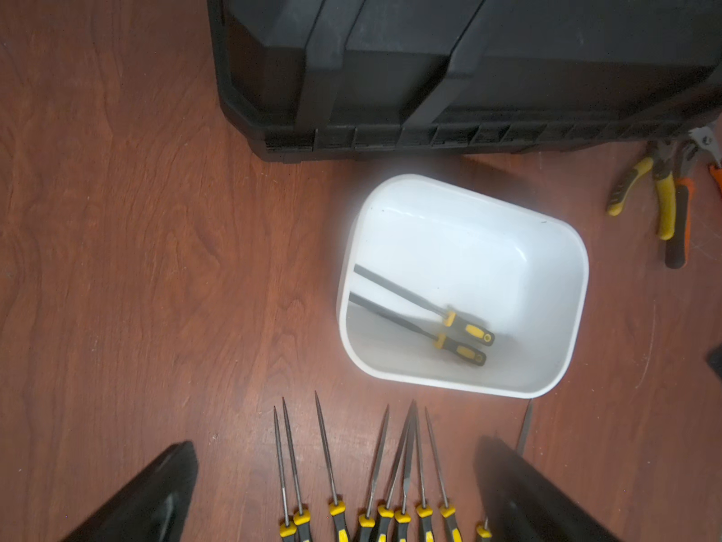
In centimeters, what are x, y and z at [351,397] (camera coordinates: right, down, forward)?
(-1.1, 12.7, 32.3)

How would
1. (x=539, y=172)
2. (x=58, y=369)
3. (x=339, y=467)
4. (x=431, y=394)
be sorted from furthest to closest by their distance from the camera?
(x=539, y=172)
(x=431, y=394)
(x=339, y=467)
(x=58, y=369)

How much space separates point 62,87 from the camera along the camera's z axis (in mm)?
236

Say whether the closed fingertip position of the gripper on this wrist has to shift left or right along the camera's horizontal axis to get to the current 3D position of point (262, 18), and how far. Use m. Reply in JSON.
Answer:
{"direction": "left", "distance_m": 0.033}

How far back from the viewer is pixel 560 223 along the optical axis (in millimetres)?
306

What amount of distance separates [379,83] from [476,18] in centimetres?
5.0

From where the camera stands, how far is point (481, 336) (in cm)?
34.4

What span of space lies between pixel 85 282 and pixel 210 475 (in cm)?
20.4

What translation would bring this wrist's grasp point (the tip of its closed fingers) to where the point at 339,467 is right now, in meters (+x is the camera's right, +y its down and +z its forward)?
(-0.017, 0.146, 0.229)

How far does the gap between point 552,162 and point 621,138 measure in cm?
11.0

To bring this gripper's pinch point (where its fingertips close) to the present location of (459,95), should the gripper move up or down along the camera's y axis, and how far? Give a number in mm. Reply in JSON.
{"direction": "up", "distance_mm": 153}

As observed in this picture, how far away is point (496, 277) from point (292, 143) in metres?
0.28

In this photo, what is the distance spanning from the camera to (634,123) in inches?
10.22

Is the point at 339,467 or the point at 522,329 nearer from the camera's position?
the point at 339,467

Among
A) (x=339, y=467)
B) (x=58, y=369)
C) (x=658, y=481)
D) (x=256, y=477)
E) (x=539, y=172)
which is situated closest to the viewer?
(x=58, y=369)

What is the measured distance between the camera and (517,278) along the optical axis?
37.2cm

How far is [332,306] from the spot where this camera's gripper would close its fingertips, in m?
0.22

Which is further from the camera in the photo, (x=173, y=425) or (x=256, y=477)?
(x=256, y=477)

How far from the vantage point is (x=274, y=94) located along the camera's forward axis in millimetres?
160

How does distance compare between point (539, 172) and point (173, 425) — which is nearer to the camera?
point (173, 425)

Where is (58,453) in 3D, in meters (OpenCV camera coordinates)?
(-0.265, 0.150, 0.242)

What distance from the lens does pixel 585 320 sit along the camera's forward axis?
16.19 inches

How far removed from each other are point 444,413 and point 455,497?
0.10 metres

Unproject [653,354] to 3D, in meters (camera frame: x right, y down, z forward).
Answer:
(0.403, 0.109, 0.451)

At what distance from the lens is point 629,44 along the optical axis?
178 mm

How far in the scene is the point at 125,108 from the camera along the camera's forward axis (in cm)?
25.0

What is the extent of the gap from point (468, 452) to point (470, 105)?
34.9 centimetres
